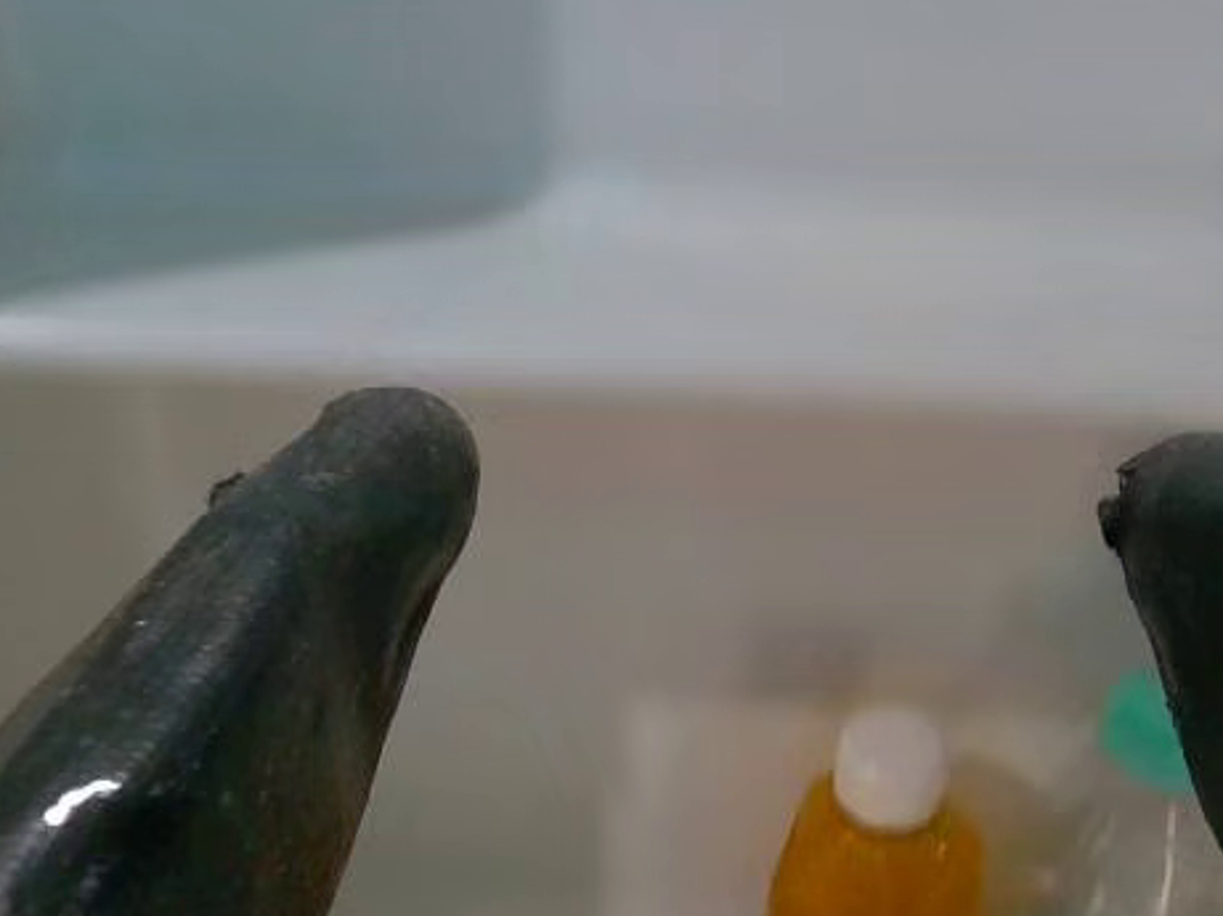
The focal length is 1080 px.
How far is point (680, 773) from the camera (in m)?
0.32
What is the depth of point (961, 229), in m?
0.21
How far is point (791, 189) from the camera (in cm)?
21.0
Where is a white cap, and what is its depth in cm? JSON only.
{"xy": [892, 763], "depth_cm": 29.9}
